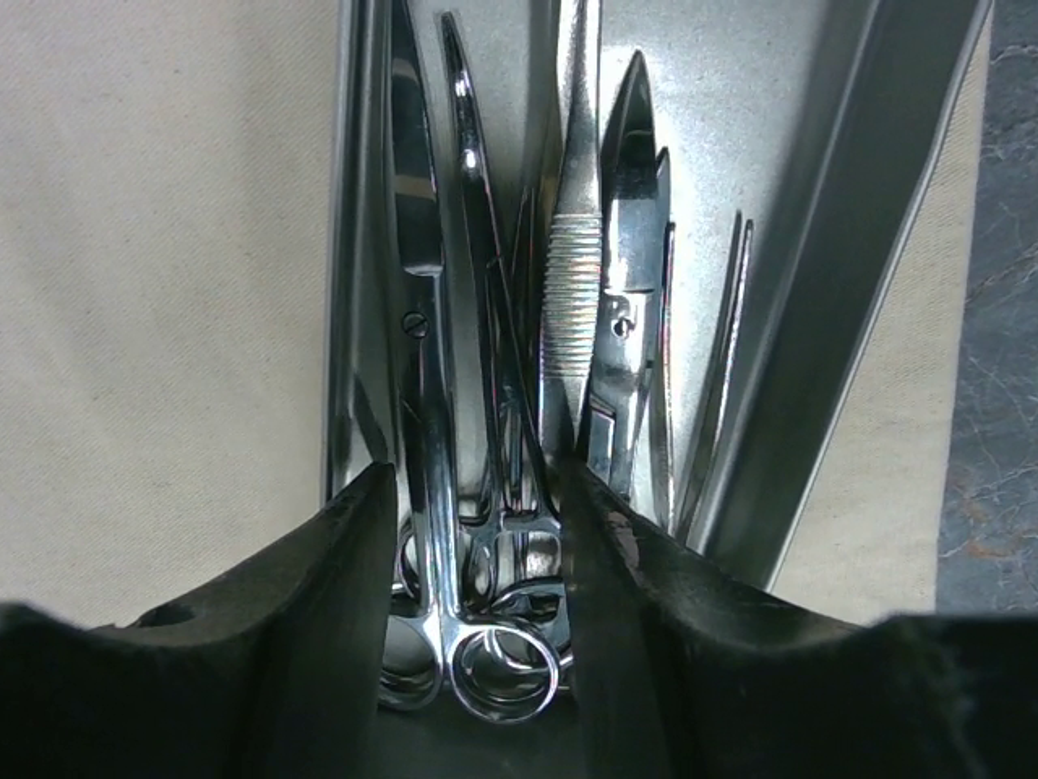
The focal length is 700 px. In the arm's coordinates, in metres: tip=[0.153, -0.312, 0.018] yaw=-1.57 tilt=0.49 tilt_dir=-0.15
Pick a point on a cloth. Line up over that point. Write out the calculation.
Cloth: pixel (30, 292)
Spot straight below the gripper: (474, 469)
Error right in the image: about -0.083 m
Error up in the image: about 0.042 m
Image right, in the arm's axes = (cos(yaw), sin(yaw)) = (cos(-1.57), sin(-1.57)) = (0.001, -1.000)
Image up, in the arm's axes = (-sin(yaw), cos(yaw)) = (1.000, 0.001)
Move = error right * image right + error up * image up = -0.083 * (0.001, -1.000) + 0.042 * (1.000, 0.001) = (0.042, 0.083) m
Target = tip + move = (0.153, -0.312) + (0.042, 0.083) = (0.195, -0.229) m
Distance to move = sqrt(0.042^2 + 0.083^2) = 0.093 m
Lined up before moving (within 0.02 m)? 0.093 >= 0.02, so no
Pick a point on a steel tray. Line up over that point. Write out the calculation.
Steel tray: pixel (840, 244)
Spot straight below the gripper: (474, 469)
Error right in the image: about 0.072 m
Error up in the image: about 0.048 m
Image right, in the arm's axes = (cos(yaw), sin(yaw)) = (cos(-1.57), sin(-1.57)) = (0.001, -1.000)
Image up, in the arm's axes = (-sin(yaw), cos(yaw)) = (1.000, 0.001)
Move = error right * image right + error up * image up = 0.072 * (0.001, -1.000) + 0.048 * (1.000, 0.001) = (0.048, -0.072) m
Target = tip + move = (0.153, -0.312) + (0.048, -0.072) = (0.201, -0.384) m
Distance to move = sqrt(0.048^2 + (-0.072)^2) = 0.087 m
Lined up before moving (within 0.02 m)? 0.087 >= 0.02, so no
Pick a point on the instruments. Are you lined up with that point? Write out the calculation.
Instruments: pixel (435, 357)
Spot straight below the gripper: (474, 469)
Error right in the image: about -0.008 m
Error up in the image: about 0.027 m
Image right, in the arm's axes = (cos(yaw), sin(yaw)) = (cos(-1.57), sin(-1.57)) = (0.001, -1.000)
Image up, in the arm's axes = (-sin(yaw), cos(yaw)) = (1.000, 0.001)
Move = error right * image right + error up * image up = -0.008 * (0.001, -1.000) + 0.027 * (1.000, 0.001) = (0.027, 0.008) m
Target = tip + move = (0.153, -0.312) + (0.027, 0.008) = (0.180, -0.304) m
Distance to move = sqrt(0.027^2 + 0.008^2) = 0.028 m
Lined up (within 0.02 m)? 0.028 >= 0.02, so no
